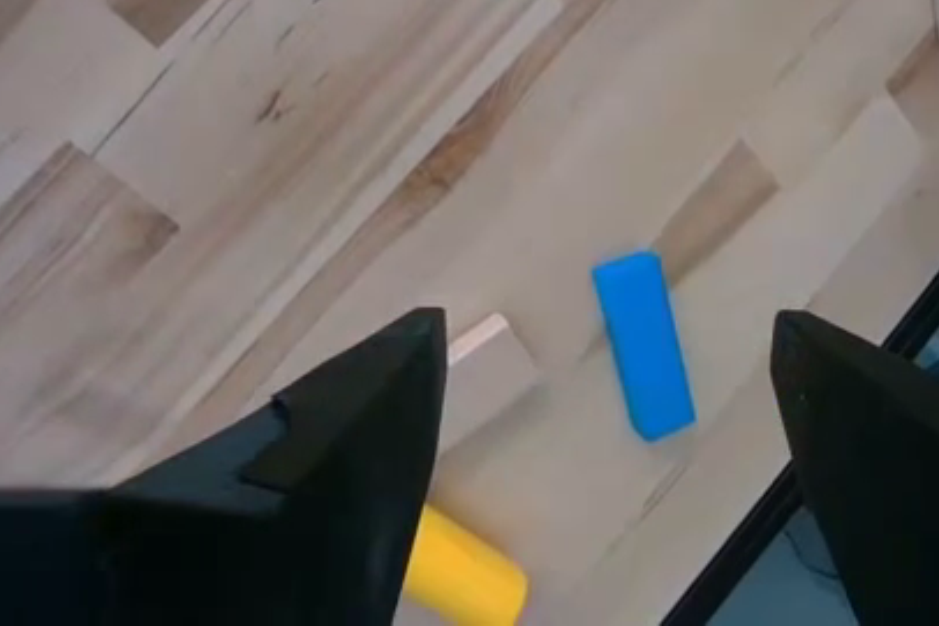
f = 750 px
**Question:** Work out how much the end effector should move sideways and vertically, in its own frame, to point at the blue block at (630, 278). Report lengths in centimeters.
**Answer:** The gripper should go 1.9 centimeters right and 7.0 centimeters down.

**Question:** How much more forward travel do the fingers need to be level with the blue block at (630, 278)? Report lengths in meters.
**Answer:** Roughly 0.178 meters.

